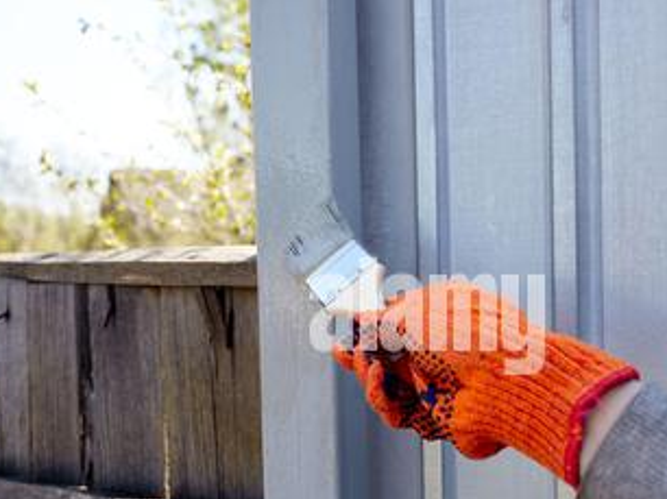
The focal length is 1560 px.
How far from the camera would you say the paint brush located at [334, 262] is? 43.9 in
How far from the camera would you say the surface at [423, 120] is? 46.7 in
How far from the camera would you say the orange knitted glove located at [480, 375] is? 38.9 in
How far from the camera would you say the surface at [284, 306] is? 47.3 in
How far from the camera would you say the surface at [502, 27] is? 45.7 in
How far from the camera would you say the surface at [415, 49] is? 46.7 in
